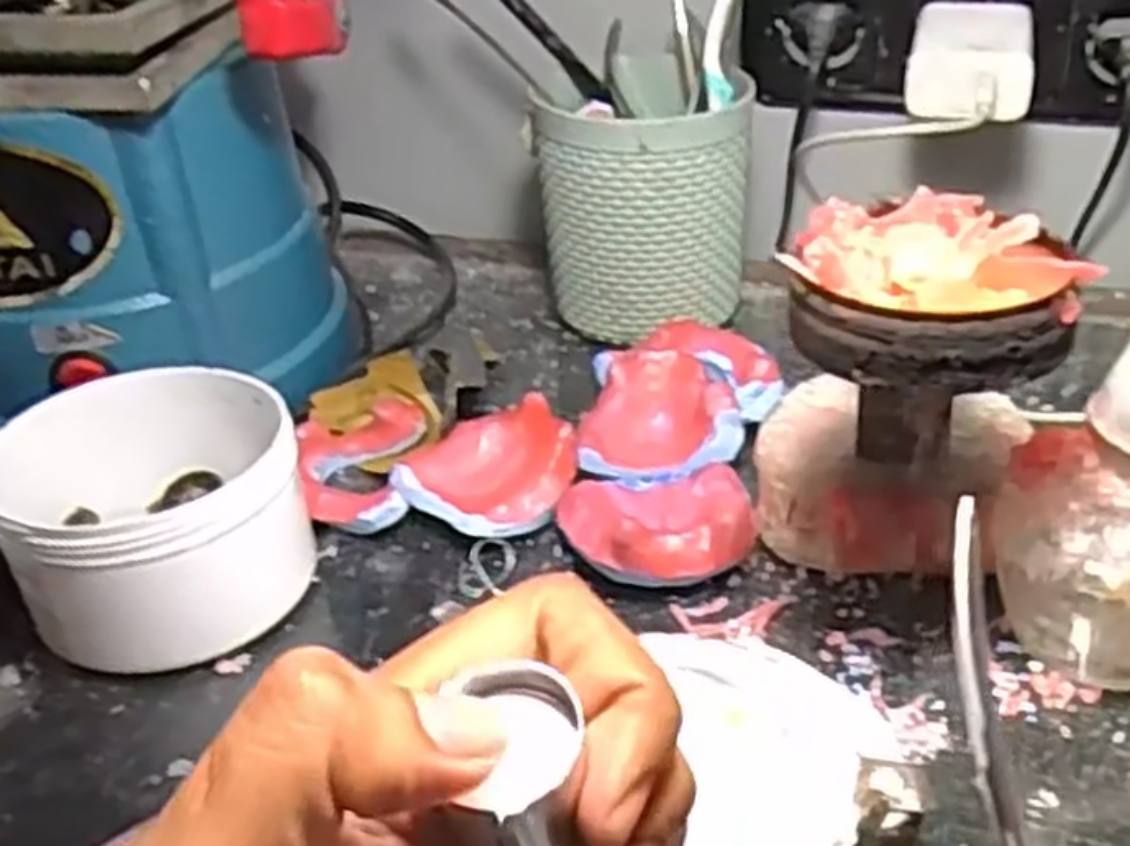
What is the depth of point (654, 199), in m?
0.51
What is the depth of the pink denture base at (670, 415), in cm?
47.5
